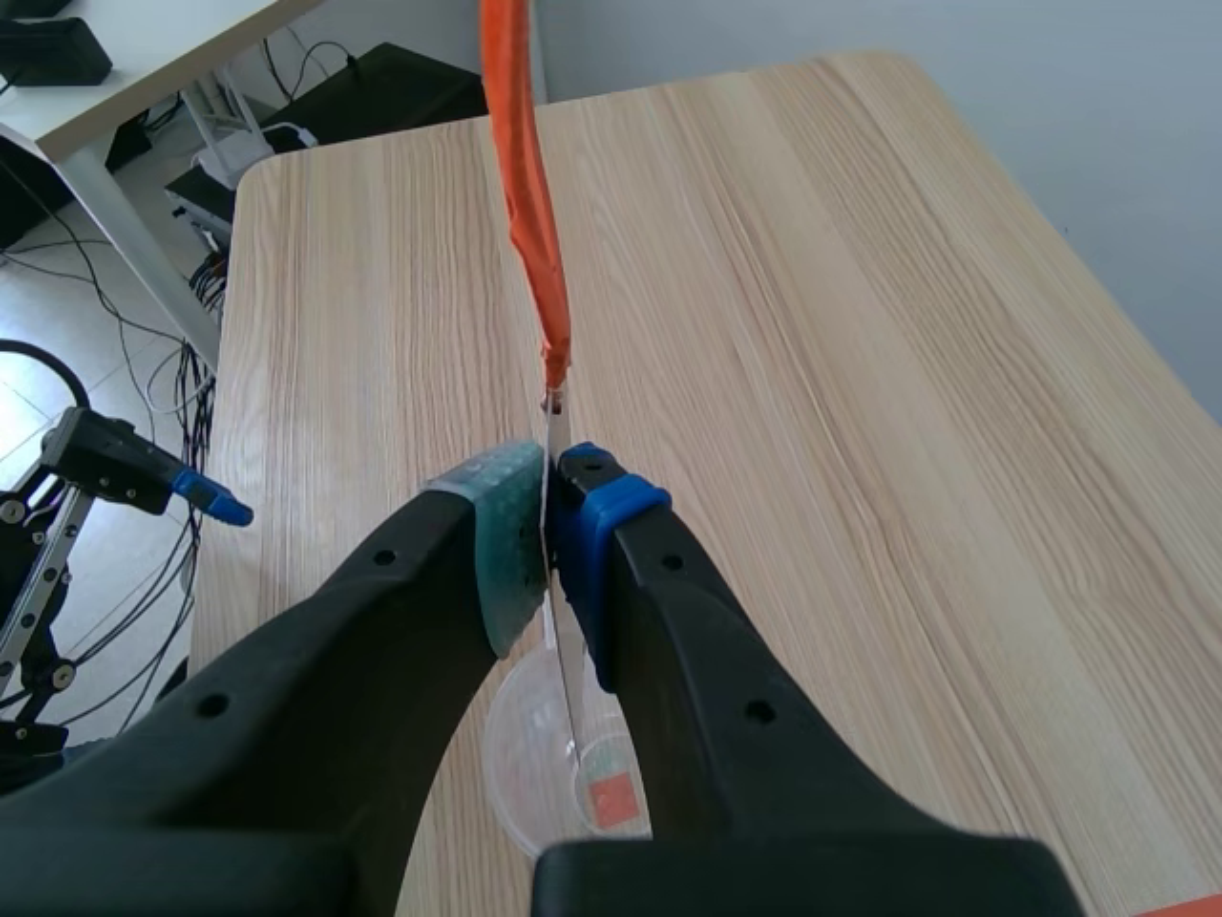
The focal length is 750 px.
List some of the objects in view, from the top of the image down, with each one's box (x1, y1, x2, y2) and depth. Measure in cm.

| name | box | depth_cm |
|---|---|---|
| white desk | [0, 0, 321, 369] | 72.7 |
| black device | [0, 17, 113, 88] | 69.0 |
| black device | [166, 44, 487, 245] | 116.3 |
| white power adapter | [195, 130, 273, 189] | 105.2 |

